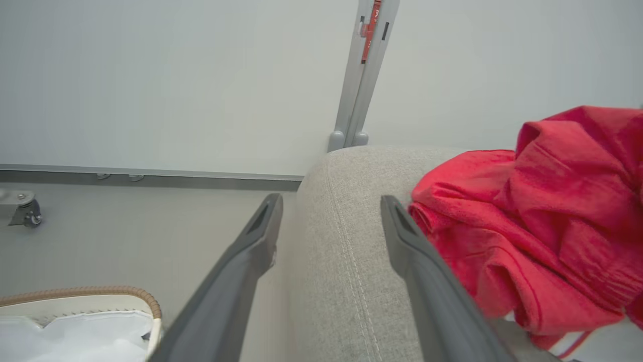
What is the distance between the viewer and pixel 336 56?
0.553m

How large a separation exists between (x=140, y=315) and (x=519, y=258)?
48.6cm

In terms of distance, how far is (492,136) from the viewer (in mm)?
750

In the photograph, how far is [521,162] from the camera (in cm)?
16.3

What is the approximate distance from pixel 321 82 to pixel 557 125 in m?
0.497

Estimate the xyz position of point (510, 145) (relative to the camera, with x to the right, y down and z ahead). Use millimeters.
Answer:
(606, -111, 781)

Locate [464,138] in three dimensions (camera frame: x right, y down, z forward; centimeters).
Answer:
(43.3, -12.4, 74.2)

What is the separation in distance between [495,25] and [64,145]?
1071mm

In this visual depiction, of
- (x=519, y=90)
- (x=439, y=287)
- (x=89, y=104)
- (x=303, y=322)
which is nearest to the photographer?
(x=439, y=287)

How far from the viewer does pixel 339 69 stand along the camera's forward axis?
1.879ft

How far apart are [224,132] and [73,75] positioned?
0.324 meters

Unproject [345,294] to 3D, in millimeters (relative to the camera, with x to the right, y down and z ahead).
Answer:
(22, 106, 227)

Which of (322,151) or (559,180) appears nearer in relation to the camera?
(559,180)

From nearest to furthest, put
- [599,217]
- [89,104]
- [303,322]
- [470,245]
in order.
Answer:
[599,217] → [470,245] → [303,322] → [89,104]

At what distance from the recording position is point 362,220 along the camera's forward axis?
276mm

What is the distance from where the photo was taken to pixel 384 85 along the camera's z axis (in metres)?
0.610

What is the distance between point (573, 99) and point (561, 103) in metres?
0.038

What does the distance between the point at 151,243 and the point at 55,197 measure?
0.333 m

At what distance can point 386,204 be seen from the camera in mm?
101

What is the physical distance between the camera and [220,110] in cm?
59.0

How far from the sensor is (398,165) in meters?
0.350

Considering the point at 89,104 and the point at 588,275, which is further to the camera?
the point at 89,104

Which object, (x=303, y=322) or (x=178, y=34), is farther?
(x=178, y=34)
